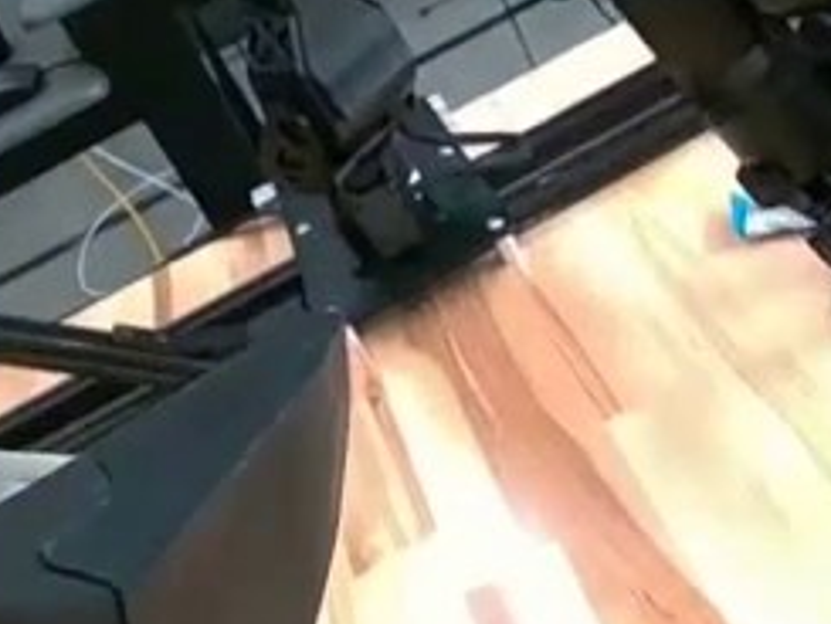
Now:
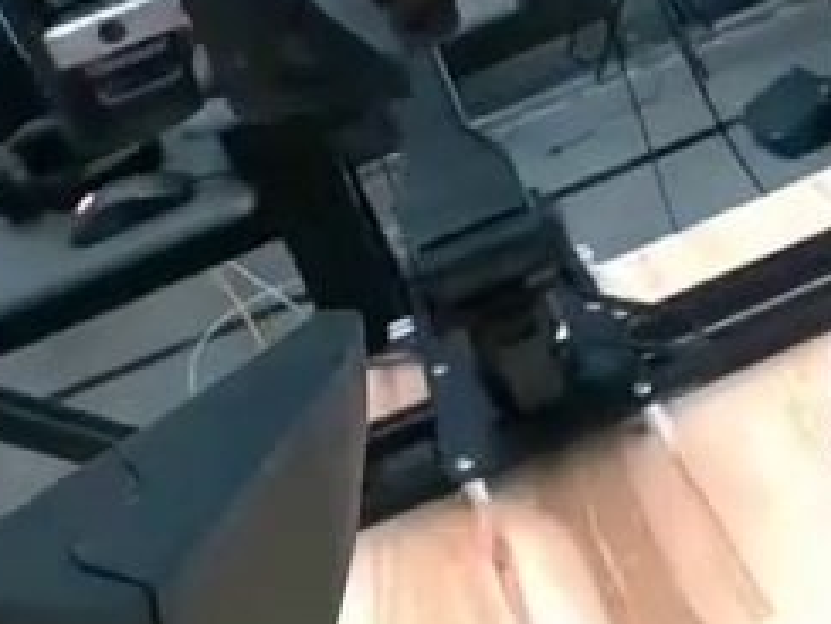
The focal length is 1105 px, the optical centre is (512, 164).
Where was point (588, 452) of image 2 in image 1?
[450, 288]
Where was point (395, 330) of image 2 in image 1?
[258, 196]
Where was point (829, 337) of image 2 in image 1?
[668, 157]
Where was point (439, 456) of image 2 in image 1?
[308, 308]
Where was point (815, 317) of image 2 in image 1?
[654, 140]
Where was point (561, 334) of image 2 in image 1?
[413, 180]
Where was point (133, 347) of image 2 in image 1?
[17, 252]
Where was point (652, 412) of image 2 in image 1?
[507, 243]
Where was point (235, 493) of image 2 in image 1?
on the gripper
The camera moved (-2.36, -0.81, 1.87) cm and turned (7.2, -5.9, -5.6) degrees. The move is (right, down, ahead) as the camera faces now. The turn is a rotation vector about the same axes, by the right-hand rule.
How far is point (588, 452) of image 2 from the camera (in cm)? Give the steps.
Same point in image 1: (450, 288)
Lens distortion: small
Without the rotation = (450, 288) rotated by (-7.2, 5.9, 5.6) degrees = (545, 430)
Disparity in x = 545 − 588 = -43 px
Pixels from centre = 545 − 512 = 33 px
Depth = (focal length × move right − pixels from centre × move ahead) ÷ disparity = (1105 × (-2.36) − 33 × 1.87) ÷ (-43) = (-2607.8 − 61.71) ÷ (-43) = -2669.51 ÷ (-43) = 62.1 cm
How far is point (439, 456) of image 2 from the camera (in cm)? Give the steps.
Same point in image 1: (308, 308)
Lens distortion: small
Without the rotation = (308, 308) rotated by (-7.2, 5.9, 5.6) degrees = (400, 434)
Disparity in x = 400 − 439 = -39 px
Pixels from centre = 400 − 512 = -112 px
Depth = (focal length × move right − pixels from centre × move ahead) ÷ disparity = (1105 × (-2.36) − (-112) × 1.87) ÷ (-39) = (-2607.8 − (-209.44)) ÷ (-39) = -2398.36 ÷ (-39) = 61.5 cm
